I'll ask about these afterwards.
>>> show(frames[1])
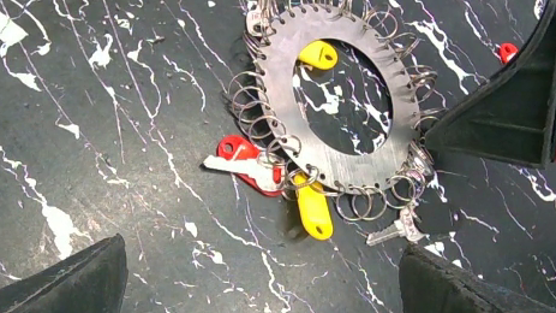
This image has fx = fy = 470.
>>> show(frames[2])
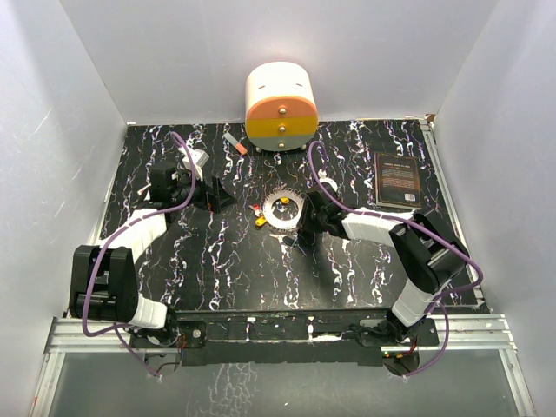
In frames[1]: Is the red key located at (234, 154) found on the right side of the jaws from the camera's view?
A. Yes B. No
B
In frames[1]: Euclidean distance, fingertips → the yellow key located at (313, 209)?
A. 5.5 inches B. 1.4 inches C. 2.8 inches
A
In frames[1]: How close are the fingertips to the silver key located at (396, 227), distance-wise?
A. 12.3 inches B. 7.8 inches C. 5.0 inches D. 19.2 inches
B
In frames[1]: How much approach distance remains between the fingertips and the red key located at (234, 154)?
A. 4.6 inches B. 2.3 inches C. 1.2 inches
A
